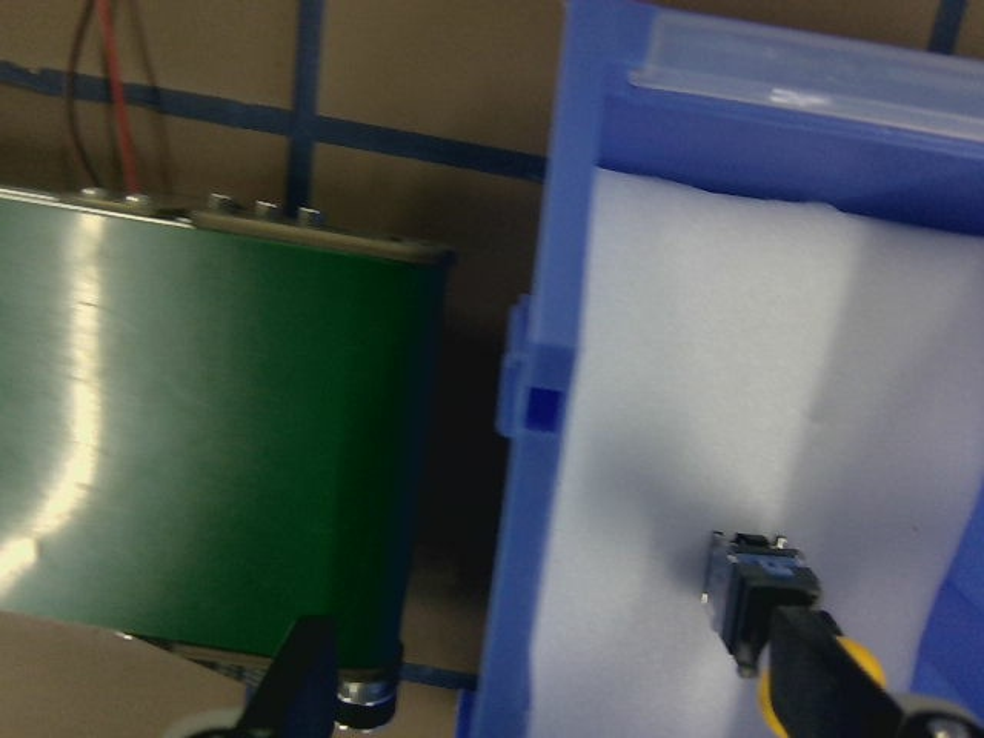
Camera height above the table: 11.6 inches
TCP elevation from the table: 6.0 inches
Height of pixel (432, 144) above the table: 0.0 inches
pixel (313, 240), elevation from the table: 2.8 inches
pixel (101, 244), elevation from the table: 2.8 inches
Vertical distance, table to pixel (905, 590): 1.1 inches
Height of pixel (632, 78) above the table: 2.6 inches
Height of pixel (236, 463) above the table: 2.8 inches
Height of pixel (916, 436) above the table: 1.1 inches
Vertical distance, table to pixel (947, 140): 2.6 inches
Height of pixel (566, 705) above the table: 1.2 inches
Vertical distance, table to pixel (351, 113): 0.0 inches
